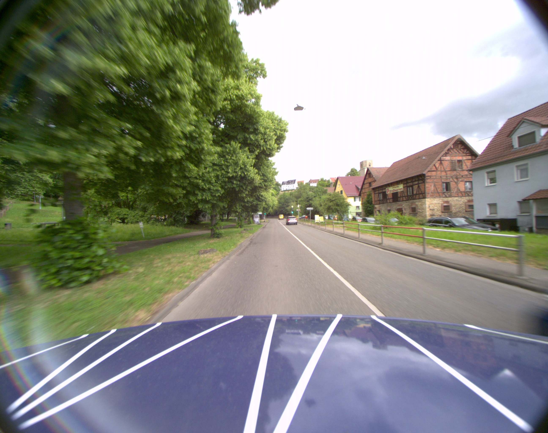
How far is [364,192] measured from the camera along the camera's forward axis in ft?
144

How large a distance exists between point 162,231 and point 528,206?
105 feet

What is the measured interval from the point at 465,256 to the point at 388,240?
14.3 feet

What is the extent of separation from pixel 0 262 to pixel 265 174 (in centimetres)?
1336

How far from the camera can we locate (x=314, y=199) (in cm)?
3752

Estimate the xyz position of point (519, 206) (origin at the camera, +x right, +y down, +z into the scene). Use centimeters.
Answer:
(1966, -99, 1548)

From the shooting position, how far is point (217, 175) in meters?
10.8

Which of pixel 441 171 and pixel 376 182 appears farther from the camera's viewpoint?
pixel 376 182

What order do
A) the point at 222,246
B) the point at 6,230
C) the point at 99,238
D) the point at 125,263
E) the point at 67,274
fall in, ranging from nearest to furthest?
the point at 67,274 → the point at 99,238 → the point at 125,263 → the point at 222,246 → the point at 6,230

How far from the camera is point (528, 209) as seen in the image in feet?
48.6

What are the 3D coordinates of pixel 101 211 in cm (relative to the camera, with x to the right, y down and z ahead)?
(-414, -16, 460)

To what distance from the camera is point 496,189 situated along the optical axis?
1682cm

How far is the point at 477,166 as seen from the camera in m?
18.2

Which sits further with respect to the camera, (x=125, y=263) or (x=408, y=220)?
(x=408, y=220)

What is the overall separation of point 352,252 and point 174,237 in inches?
621

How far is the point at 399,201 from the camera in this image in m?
30.1

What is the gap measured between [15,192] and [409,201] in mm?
39161

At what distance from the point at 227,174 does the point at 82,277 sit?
794 cm

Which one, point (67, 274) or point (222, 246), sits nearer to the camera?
point (67, 274)

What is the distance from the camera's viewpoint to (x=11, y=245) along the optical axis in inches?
581

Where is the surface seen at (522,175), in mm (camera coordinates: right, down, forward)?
(19356, -3405, 15061)

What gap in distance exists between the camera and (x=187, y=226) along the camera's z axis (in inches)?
1106

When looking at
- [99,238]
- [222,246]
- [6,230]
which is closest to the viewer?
[99,238]
